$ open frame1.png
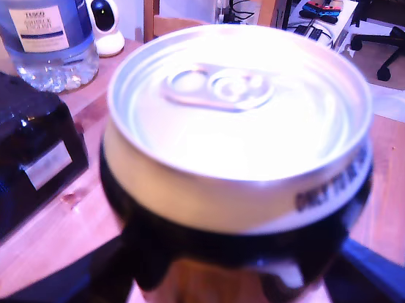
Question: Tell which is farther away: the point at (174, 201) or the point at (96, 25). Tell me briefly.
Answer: The point at (96, 25) is further.

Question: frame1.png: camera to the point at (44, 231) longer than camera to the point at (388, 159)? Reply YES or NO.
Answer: NO

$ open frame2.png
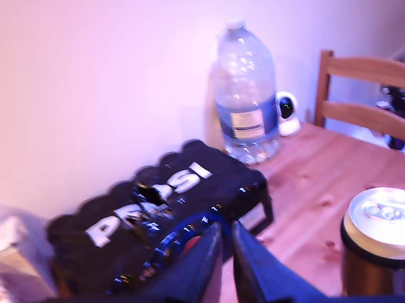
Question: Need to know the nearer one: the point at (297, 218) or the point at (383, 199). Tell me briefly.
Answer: The point at (383, 199) is nearer.

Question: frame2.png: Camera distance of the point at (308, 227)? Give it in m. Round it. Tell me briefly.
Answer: Roughly 0.65 metres from the viewpoint.

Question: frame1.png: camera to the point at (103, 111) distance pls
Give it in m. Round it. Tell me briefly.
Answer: The camera is 0.60 metres from the point at (103, 111).

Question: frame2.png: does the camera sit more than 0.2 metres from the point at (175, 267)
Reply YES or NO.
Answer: NO

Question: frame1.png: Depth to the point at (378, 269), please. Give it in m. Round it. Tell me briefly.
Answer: Its depth is about 0.09 metres.

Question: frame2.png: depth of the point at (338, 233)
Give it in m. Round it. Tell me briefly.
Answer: 0.62 metres from the camera.

